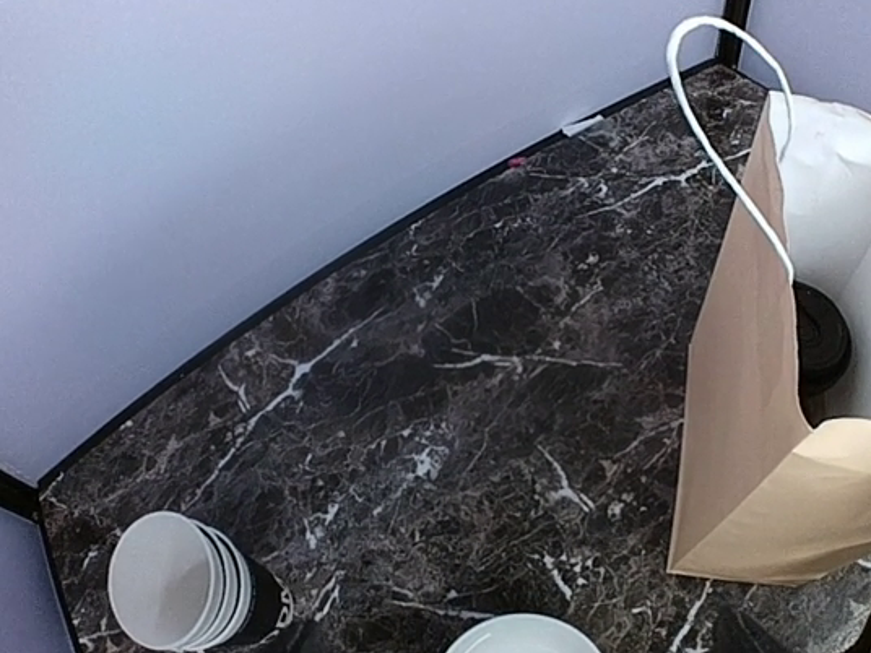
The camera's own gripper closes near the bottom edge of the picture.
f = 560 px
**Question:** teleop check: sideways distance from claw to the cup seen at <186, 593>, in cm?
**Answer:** 19.4 centimeters left

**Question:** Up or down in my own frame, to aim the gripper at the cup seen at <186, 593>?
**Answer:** Down

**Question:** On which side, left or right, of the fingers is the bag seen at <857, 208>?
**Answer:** Right

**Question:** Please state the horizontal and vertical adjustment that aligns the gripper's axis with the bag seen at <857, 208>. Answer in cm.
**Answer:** 23.0 centimeters right, then 5.0 centimeters up

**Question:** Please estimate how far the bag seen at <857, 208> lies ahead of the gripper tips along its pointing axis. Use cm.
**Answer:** Around 26.6 centimeters

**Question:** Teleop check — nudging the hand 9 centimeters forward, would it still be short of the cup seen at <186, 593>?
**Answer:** Yep

